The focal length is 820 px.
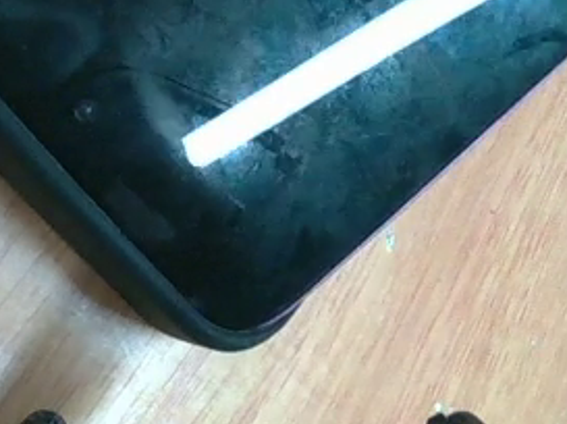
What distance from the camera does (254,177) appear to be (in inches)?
4.07

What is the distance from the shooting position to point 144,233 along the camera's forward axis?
0.10 metres

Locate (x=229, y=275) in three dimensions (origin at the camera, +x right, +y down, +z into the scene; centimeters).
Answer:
(-0.7, 0.8, 10.5)

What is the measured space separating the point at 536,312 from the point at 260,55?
0.12 meters

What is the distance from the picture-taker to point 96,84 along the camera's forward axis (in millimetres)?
90

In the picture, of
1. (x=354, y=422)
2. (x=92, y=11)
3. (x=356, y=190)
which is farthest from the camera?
(x=354, y=422)

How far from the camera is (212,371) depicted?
12.6 cm

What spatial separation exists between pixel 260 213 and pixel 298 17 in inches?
0.99

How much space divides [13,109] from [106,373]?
1.66 inches

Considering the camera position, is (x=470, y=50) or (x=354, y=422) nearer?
(x=470, y=50)

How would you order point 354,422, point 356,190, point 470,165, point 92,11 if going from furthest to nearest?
point 470,165
point 354,422
point 356,190
point 92,11

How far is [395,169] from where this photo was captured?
4.51 inches

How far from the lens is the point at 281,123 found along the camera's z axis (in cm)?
10.4

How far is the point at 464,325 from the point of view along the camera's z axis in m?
0.17

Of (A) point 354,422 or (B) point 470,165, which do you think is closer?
(A) point 354,422

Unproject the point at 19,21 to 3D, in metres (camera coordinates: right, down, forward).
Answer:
(-0.028, -0.020, 0.085)

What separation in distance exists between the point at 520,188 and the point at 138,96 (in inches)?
4.67

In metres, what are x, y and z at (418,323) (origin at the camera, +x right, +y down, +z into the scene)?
(0.026, 0.022, 0.163)

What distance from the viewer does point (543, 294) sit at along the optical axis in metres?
0.20

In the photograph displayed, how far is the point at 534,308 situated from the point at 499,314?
16mm

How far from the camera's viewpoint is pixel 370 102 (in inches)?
4.32

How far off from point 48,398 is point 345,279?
59 millimetres
